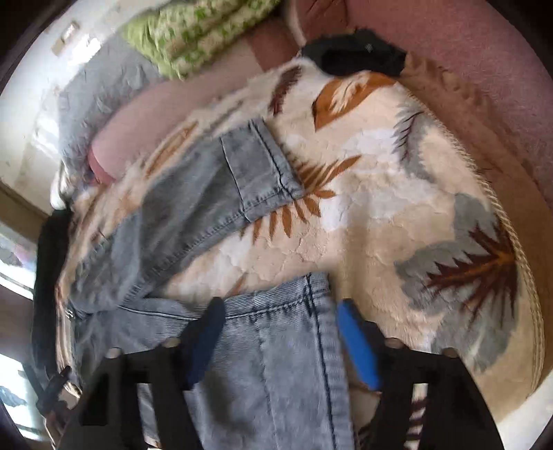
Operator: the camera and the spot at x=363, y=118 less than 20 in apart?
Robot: yes
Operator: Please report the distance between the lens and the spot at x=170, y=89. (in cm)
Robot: The camera is 38.9 cm from the spot at x=170, y=89.
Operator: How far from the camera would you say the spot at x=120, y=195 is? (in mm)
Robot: Looks like 343 mm.
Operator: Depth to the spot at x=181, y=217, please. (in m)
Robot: The camera is 0.231 m from the spot at x=181, y=217.
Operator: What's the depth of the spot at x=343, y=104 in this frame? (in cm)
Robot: 23.5 cm or so.
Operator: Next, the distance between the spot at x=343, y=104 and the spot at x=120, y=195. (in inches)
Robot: Close to 17.4 in.
